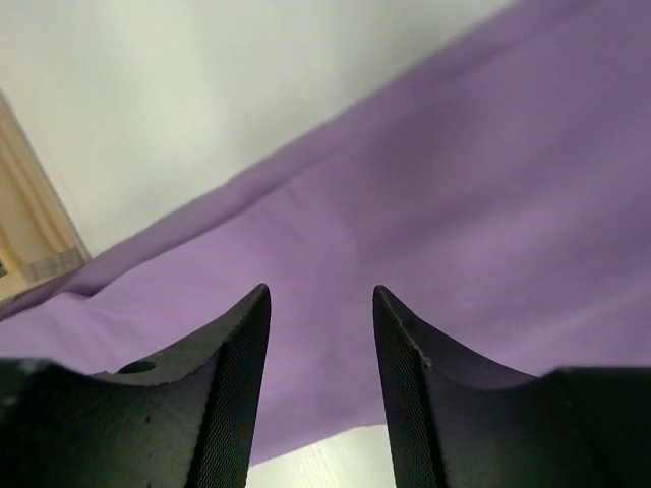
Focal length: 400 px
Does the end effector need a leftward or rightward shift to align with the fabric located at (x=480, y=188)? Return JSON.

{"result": "right"}

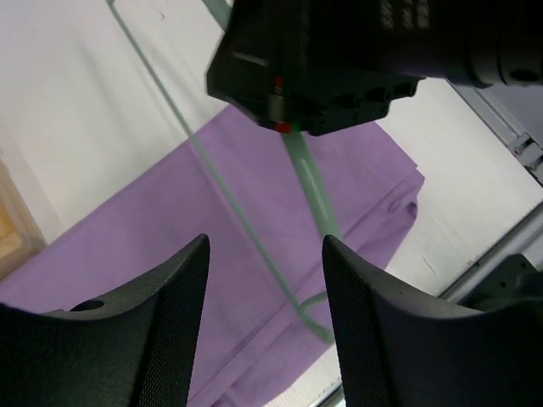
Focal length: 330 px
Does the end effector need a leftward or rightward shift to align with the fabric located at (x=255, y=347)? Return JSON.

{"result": "left"}

